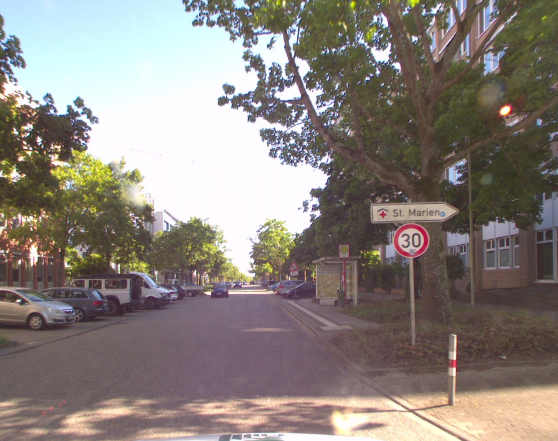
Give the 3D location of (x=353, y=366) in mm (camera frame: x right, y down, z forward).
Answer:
(1291, 2526, 6908)

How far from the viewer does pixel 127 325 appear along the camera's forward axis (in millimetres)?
14590

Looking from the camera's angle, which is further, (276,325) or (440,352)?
(276,325)

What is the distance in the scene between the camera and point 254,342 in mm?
9957

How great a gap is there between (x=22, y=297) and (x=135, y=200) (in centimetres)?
2233

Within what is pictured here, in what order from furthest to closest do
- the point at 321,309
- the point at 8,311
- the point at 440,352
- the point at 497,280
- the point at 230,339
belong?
1. the point at 497,280
2. the point at 321,309
3. the point at 8,311
4. the point at 230,339
5. the point at 440,352

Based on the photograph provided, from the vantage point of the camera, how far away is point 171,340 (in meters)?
10.2

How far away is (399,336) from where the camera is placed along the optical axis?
737cm

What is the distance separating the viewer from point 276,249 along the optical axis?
224 feet

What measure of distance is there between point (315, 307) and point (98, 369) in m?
14.6

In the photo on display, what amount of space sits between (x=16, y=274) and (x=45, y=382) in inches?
1158

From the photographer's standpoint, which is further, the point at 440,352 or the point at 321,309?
the point at 321,309

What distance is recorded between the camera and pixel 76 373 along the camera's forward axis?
6362 millimetres

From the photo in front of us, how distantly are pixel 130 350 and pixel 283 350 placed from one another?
3555mm

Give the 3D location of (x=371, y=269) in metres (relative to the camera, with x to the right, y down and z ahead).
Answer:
(9.15, 5.06, 41.36)

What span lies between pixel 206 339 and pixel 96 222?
24120 millimetres

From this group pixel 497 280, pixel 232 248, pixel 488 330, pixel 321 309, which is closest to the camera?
pixel 488 330

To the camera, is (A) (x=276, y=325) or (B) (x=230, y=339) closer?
(B) (x=230, y=339)

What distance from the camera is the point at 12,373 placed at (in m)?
6.39

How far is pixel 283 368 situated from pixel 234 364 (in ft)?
3.22

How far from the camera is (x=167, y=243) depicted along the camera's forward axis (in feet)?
155

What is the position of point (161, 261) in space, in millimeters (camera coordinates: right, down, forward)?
(-15154, 5156, 49883)

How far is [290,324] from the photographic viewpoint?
578 inches
